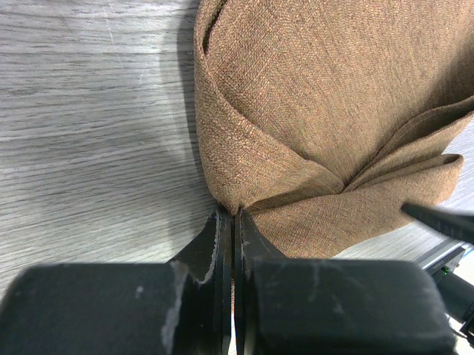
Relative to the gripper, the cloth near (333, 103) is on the right.
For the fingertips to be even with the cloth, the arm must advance 0.053 meters.
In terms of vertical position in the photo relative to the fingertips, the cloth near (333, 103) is further up.
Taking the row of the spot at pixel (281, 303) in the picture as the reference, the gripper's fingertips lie above it.
